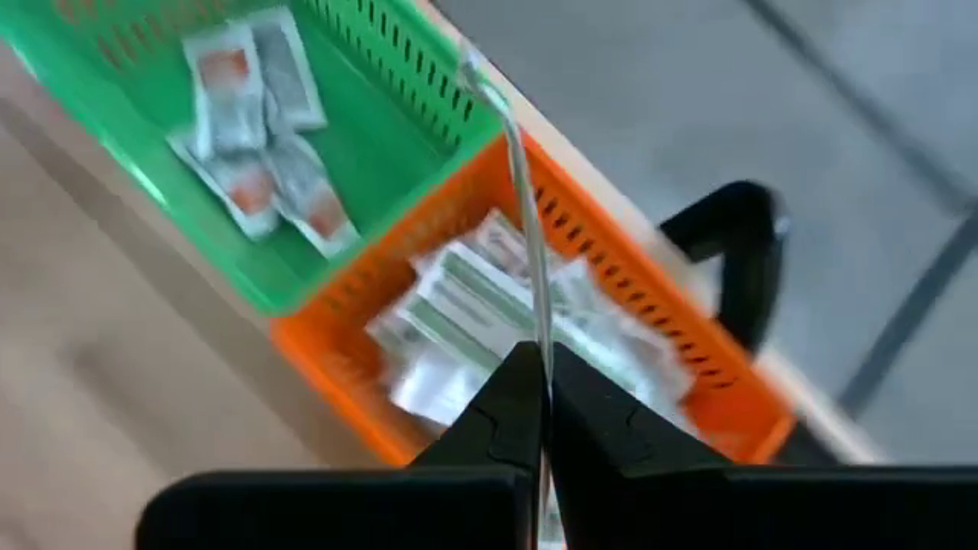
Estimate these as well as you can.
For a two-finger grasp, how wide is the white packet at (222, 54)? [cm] 3.0 centimetres
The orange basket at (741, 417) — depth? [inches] 7.3 inches
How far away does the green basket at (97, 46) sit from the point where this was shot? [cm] 19.4 centimetres
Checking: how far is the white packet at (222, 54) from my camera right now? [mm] 216 millimetres
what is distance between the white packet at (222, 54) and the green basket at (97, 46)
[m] 0.044 metres
